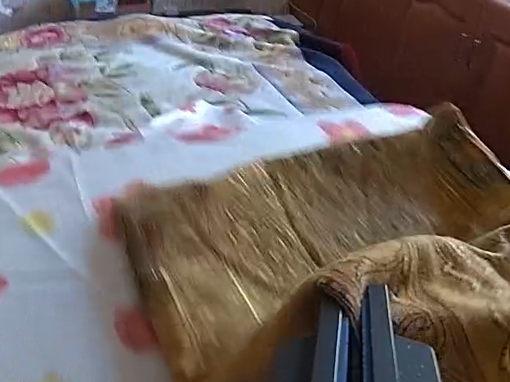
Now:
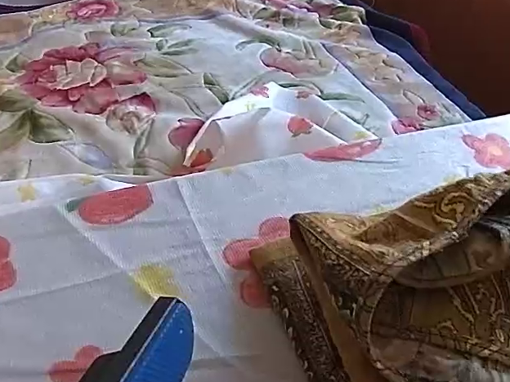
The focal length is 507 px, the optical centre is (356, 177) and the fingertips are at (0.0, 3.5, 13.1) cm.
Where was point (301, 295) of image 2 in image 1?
[139, 232]
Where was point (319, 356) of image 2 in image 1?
[143, 273]
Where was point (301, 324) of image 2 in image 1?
[135, 251]
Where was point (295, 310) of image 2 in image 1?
[133, 242]
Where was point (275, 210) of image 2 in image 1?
[138, 175]
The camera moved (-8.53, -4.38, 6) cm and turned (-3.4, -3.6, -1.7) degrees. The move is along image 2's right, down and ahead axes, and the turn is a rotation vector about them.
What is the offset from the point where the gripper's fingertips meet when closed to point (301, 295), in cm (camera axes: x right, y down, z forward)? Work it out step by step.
Same point in image 1: (139, 232)
Lens distortion: too large to triangulate
Depth ≈ 22.1 cm
Right of the camera ≈ -2.4 cm
Down from the camera ≈ 5.3 cm
Offset = (right, down, depth) − fingertips = (-2.4, 5.3, 22.1) − (0.0, 3.5, 13.1) = (-2.4, 1.8, 9.0) cm
Between the fingers? no
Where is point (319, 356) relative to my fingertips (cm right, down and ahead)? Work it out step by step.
Same point in image 1: (143, 273)
Lens distortion: too large to triangulate
Depth ≈ 20.2 cm
Right of the camera ≈ -1.6 cm
Down from the camera ≈ 7.5 cm
Offset = (right, down, depth) − fingertips = (-1.6, 7.5, 20.2) − (0.0, 3.5, 13.1) = (-1.6, 4.0, 7.1) cm
Between the fingers? no
